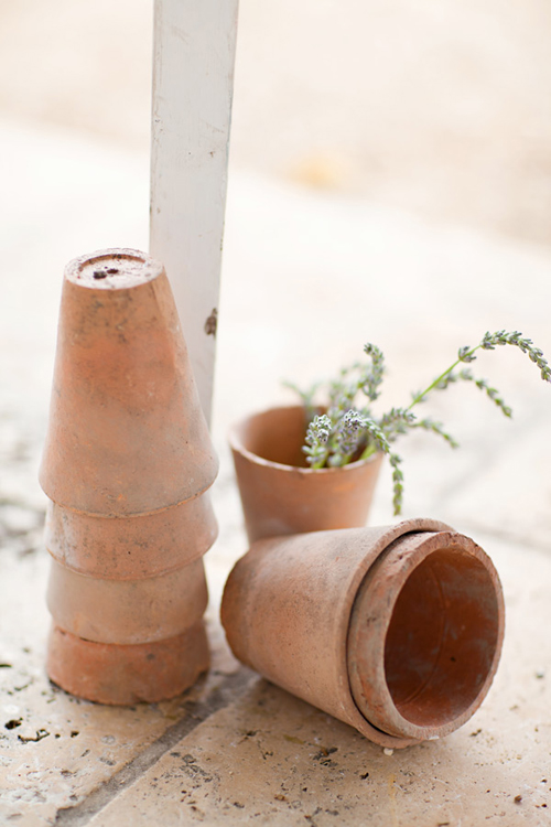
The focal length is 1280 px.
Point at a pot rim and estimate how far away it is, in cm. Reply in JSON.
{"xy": [281, 465], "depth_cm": 65.9}
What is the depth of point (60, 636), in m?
0.636
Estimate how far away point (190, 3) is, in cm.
57.8
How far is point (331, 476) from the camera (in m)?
0.657
